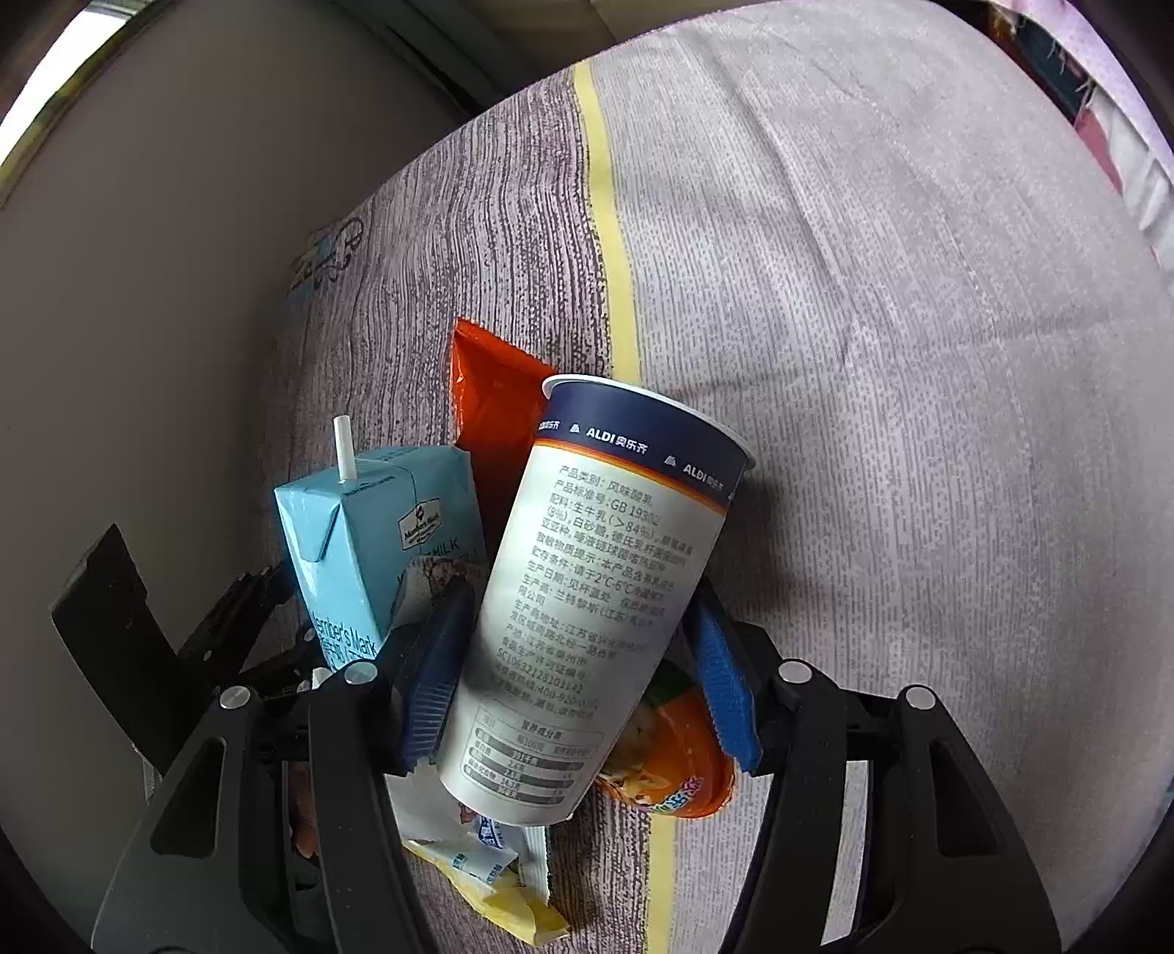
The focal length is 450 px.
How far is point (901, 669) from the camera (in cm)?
9.7
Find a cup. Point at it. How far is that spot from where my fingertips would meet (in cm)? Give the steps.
Where the fingertips would meet: at (583, 598), depth ≈ 12.9 cm
Cup: at (629, 481), depth ≈ 9.0 cm
Ahead = object depth − fingertip depth = 9.0 − 12.9 = -3.9 cm
Right of the fingertips ≈ 0.9 cm
Down from the fingertips ≈ -3.5 cm
Straight-line distance = √(ahead² + right² + down²) = √((-3.9)² + 0.9² + (-3.5)²) = 5.3 cm
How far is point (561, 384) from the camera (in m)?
0.102
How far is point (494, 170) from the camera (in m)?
0.200
